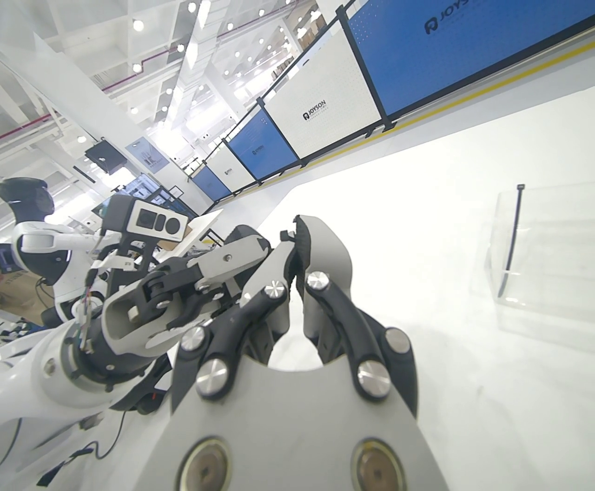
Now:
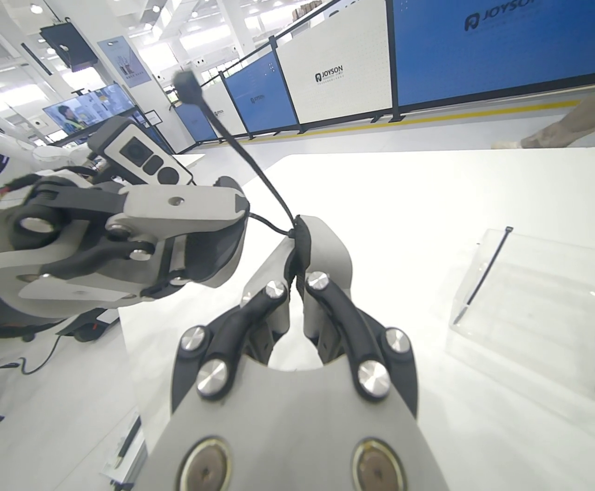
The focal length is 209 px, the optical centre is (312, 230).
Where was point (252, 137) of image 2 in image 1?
[260, 183]
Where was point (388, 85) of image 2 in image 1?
[371, 102]
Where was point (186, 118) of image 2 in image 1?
[202, 184]
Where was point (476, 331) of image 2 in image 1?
[527, 299]
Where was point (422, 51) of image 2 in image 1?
[393, 64]
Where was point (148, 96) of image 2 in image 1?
[169, 176]
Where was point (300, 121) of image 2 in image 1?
[299, 156]
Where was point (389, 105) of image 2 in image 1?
[378, 117]
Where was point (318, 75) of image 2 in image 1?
[305, 114]
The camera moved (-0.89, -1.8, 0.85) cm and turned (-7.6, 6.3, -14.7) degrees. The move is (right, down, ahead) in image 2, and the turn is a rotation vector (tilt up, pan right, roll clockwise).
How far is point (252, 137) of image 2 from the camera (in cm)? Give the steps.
In image 1: (260, 183)
Lens distortion: small
Without the rotation = (260, 183) rotated by (7.6, -6.3, 14.7) degrees = (251, 135)
Disparity in y = 135 - 137 = -2 px, too small to triangulate
Depth ~ 357.9 cm
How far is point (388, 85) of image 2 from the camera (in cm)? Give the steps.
In image 1: (371, 102)
Lens distortion: small
Without the rotation = (371, 102) rotated by (7.6, -6.3, 14.7) degrees = (387, 84)
Disparity in x = 387 - 388 = -1 px, too small to triangulate
Depth ~ 201.4 cm
